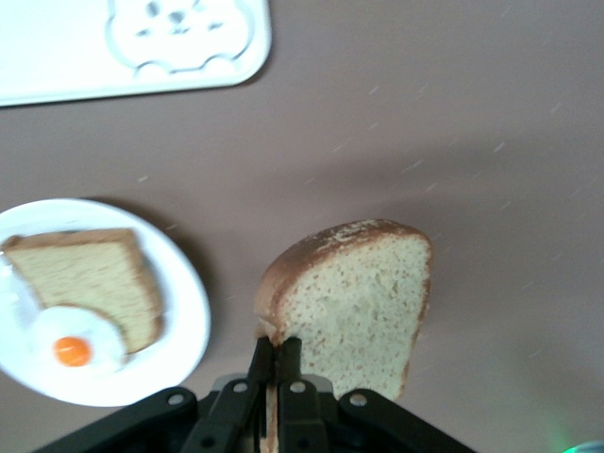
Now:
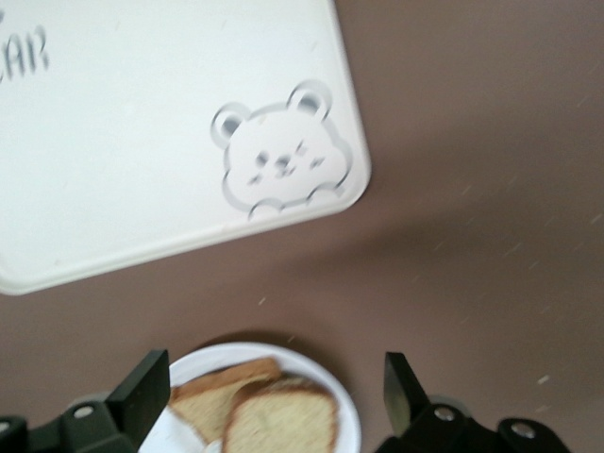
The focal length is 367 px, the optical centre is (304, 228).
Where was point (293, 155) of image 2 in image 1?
[189, 10]
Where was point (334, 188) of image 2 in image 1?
[232, 59]
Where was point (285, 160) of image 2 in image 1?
[179, 16]
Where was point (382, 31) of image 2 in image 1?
out of view
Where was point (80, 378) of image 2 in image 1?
out of view
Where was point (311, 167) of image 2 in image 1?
[209, 29]
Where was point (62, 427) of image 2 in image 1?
on the gripper
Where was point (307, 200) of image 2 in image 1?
[200, 69]
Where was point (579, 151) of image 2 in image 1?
[492, 71]
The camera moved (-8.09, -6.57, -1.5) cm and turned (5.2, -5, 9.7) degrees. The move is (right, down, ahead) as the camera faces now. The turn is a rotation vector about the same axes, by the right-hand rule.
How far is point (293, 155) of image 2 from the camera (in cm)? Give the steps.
In image 1: (189, 10)
Lens distortion: small
Corrected for the turn = (189, 10) rotated by (-5.2, 5, -9.7) degrees = (198, 76)
Shift in x = 198 − 293 = -95 px
Pixels from centre = 198 − 304 = -106 px
Depth = (focal length × move right − pixels from centre × move ahead) / shift = (367 × (-8.09) − (-106) × (-1.5)) / (-95) = (-2969.03 − 159) / (-95) = -3128.03 / (-95) = 32.9 cm
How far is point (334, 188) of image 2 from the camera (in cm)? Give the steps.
In image 1: (232, 59)
Lens distortion: small
Corrected for the turn = (232, 59) rotated by (-5.2, 5, -9.7) degrees = (243, 111)
Shift in x = 243 − 334 = -91 px
Pixels from centre = 243 − 304 = -61 px
Depth = (focal length × move right − pixels from centre × move ahead) / shift = (367 × (-8.09) − (-61) × (-1.5)) / (-91) = (-2969.03 − 91.5) / (-91) = -3060.53 / (-91) = 33.6 cm
